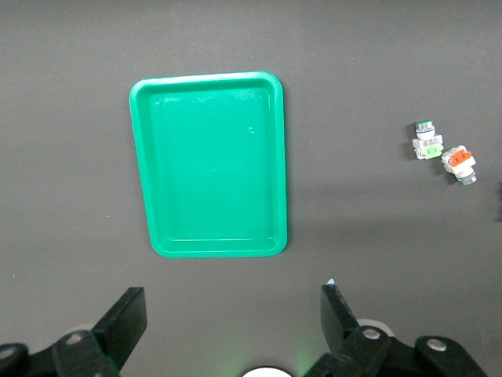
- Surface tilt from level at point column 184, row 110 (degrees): 0
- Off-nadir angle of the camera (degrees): 14
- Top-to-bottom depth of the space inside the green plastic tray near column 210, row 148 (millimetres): 27
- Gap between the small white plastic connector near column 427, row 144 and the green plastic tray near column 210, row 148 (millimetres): 219
